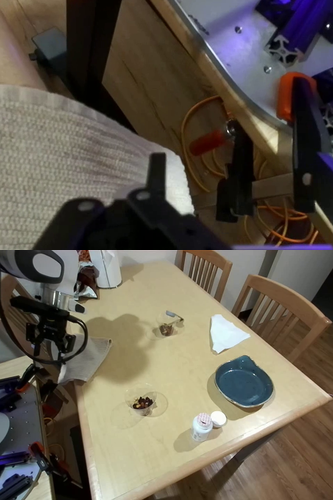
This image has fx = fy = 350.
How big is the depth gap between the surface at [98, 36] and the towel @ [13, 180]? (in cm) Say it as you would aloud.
Forty-seven centimetres.
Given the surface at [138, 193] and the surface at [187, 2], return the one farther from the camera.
The surface at [187, 2].
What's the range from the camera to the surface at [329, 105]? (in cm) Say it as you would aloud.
Twenty-six centimetres.
